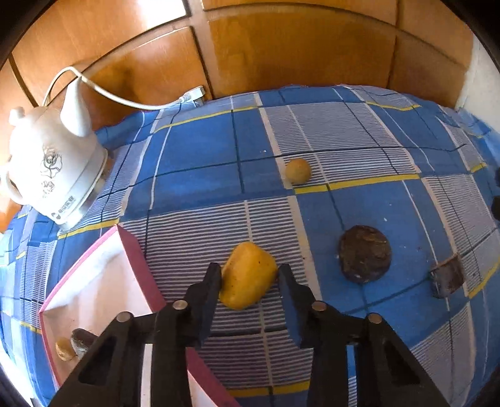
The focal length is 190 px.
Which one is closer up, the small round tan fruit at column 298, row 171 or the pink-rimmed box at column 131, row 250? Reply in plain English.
In the comparison between the small round tan fruit at column 298, row 171 and the pink-rimmed box at column 131, row 250, the closer to the camera is the pink-rimmed box.
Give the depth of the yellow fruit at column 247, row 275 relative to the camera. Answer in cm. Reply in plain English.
The yellow fruit at column 247, row 275 has a depth from the camera of 10.9 centimeters.
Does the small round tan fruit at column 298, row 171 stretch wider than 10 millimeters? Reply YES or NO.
YES
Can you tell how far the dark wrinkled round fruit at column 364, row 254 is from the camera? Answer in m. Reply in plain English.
The estimated depth of the dark wrinkled round fruit at column 364, row 254 from the camera is 0.112 meters.
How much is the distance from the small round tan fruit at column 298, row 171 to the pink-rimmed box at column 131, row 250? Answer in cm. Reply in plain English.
The estimated distance from the pink-rimmed box at column 131, row 250 to the small round tan fruit at column 298, row 171 is 15.3 centimeters.
